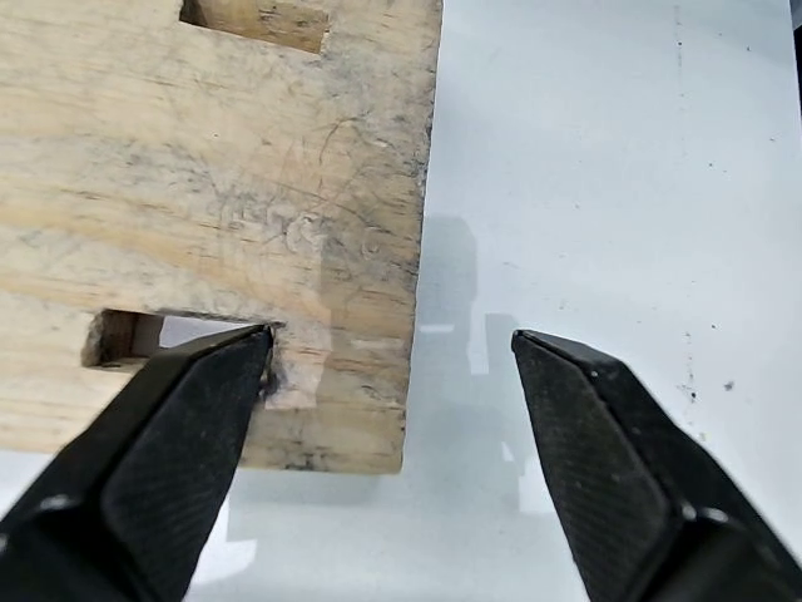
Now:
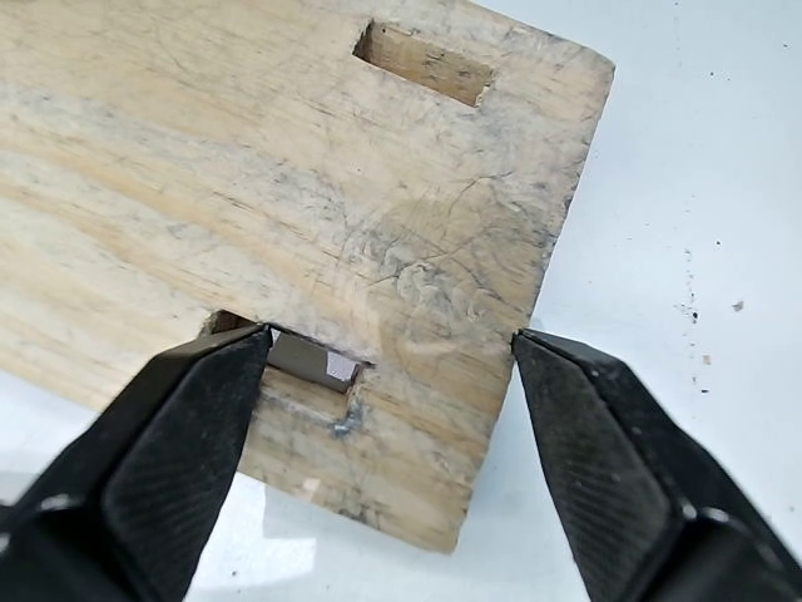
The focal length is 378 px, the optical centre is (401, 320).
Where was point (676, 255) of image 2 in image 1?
[658, 338]
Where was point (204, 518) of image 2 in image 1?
on the gripper
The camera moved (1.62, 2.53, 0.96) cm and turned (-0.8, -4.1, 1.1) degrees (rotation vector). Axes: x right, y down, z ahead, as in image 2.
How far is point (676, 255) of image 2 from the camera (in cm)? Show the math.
Same point in image 1: (658, 338)
Lens distortion: small
With the camera's turn undone = (658, 338) rotated by (0.8, 4.1, -1.1) degrees = (700, 328)
Disparity in y = 328 - 255 = 73 px
Pixels from centre = 328 - 320 = 8 px
Depth = (focal length × move down - pixels from centre × move ahead) / disparity = (378 × 2.53 - 8 × 0.96) / 73 = (956.34 - 7.68) / 73 = 948.66 / 73 = 13.0 cm
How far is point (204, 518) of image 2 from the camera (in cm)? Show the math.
Same point in image 1: it moves with the camera, so can't triangulate
Estimated depth ≈ 7.0 cm
